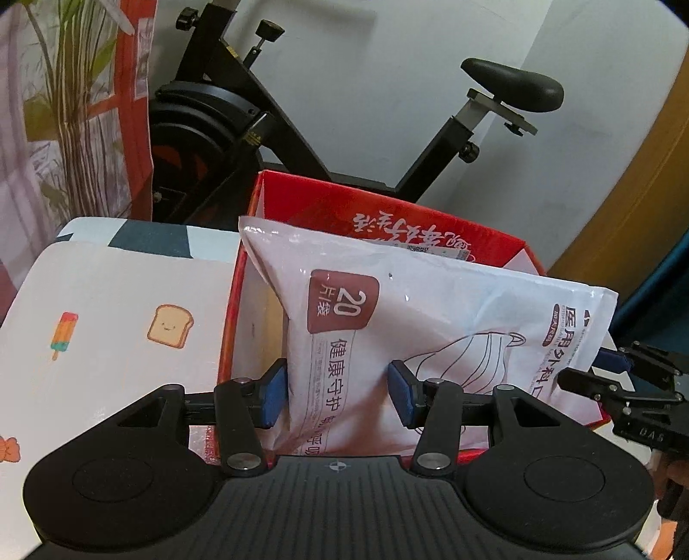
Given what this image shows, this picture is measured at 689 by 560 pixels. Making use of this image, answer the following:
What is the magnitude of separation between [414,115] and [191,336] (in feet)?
2.924

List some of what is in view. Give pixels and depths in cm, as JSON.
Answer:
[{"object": "open red cardboard box", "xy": [388, 207], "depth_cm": 28.4}, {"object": "black exercise bike", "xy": [276, 129], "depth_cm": 62.3}]

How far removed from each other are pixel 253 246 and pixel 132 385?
0.195 m

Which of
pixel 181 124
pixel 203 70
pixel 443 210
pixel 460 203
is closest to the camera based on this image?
pixel 203 70

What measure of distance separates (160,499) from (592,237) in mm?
729

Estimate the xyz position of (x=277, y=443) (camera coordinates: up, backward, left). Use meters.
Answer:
(-0.068, -0.128, 0.028)

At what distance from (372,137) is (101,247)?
2.729 feet

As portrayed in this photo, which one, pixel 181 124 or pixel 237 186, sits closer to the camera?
pixel 181 124

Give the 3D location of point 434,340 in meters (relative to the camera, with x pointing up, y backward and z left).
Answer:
(-0.024, -0.142, -0.043)

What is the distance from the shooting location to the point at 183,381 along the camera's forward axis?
0.241 meters

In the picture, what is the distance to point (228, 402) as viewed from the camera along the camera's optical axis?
3.27 inches

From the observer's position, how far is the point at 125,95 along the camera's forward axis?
34.0 centimetres

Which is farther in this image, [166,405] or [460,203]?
[460,203]

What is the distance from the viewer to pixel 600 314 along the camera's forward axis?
0.617ft

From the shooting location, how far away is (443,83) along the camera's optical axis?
774 mm

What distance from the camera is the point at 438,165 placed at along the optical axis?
69.6 centimetres

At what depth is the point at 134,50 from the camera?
30.5 centimetres

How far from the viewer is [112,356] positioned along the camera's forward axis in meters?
0.228
